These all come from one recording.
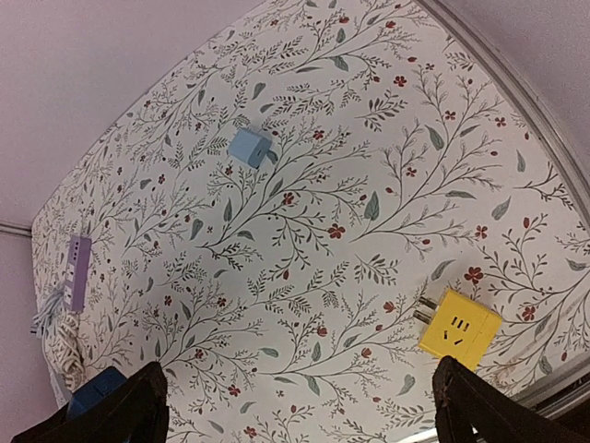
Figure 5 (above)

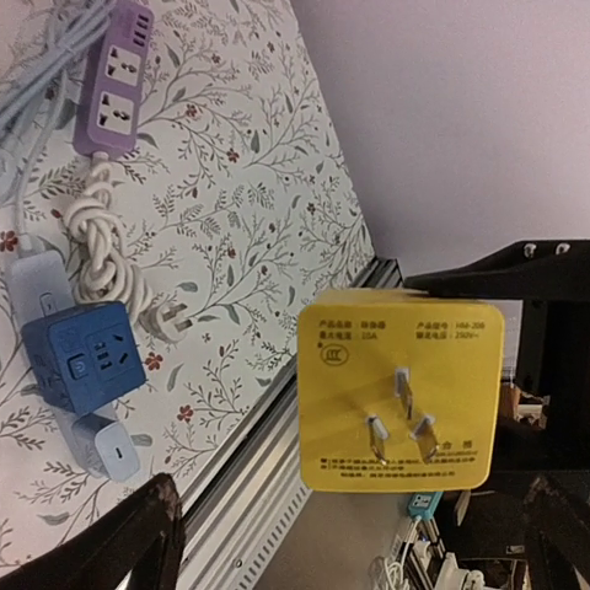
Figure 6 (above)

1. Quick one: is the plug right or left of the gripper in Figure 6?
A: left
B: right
A
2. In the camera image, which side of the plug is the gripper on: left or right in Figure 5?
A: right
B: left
B
